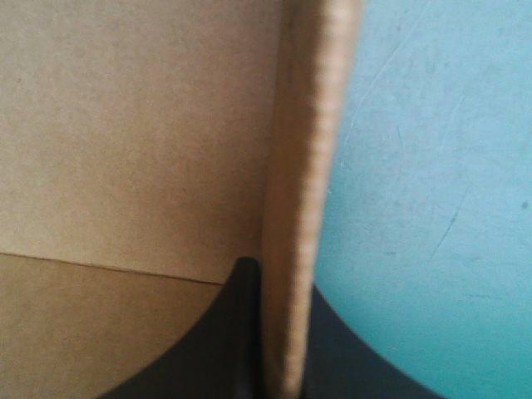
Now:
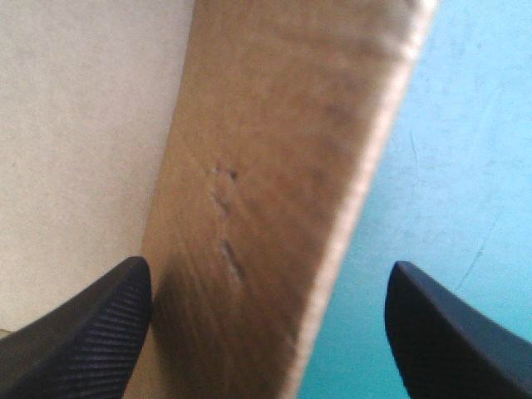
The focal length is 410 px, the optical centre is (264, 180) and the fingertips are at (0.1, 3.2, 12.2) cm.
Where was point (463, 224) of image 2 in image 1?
[440, 196]
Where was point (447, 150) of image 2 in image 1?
[425, 139]
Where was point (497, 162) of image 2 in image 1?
[464, 148]
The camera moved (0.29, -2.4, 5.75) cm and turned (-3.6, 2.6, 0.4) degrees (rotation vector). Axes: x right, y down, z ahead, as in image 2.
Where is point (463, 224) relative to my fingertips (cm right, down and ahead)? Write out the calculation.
Same point in image 1: (440, 196)
Lens distortion: small
Corrected for the turn = (440, 196) rotated by (3.6, -2.6, -0.4) degrees = (418, 169)
Shift in y = 169 - 224 = -55 px
Pixels from centre = 169 - 180 = -11 px
Depth = (focal length * move down - pixels from centre * move ahead) / shift = (410 * (-2.4) - (-11) * 5.75) / (-55) = (-984 - (-63.25)) / (-55) = -920.75 / (-55) = 16.7 cm
Right of the camera = (x - centre x) * depth / focal length = (463 - 264) * 16.7 / 410 = 8.1 cm
Down from the camera = (y - centre y) * depth / focal length = (224 - 180) * 16.7 / 410 = 1.8 cm
Offset = (right, down, depth) - fingertips = (8.1, 1.8, 16.7) - (0.1, 3.2, 12.2) = (8.0, -1.4, 4.5) cm
Between the fingers? no
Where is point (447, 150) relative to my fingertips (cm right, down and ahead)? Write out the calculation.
Same point in image 1: (425, 139)
Lens distortion: small
Corrected for the turn = (425, 139) rotated by (3.6, -2.6, -0.4) degrees = (405, 113)
Shift in x = 405 - 447 = -42 px
Pixels from centre = 405 - 264 = 141 px
Depth = (focal length * move right - pixels from centre * move ahead) / shift = (410 * 0.29 - 141 * 5.75) / (-42) = (118.9 - 810.75) / (-42) = -691.85 / (-42) = 16.5 cm
Right of the camera = (x - centre x) * depth / focal length = (447 - 264) * 16.5 / 410 = 7.4 cm
Down from the camera = (y - centre y) * depth / focal length = (150 - 180) * 16.5 / 410 = -1.2 cm
Offset = (right, down, depth) - fingertips = (7.4, -1.2, 16.5) - (0.1, 3.2, 12.2) = (7.3, -4.4, 4.3) cm
Between the fingers? no
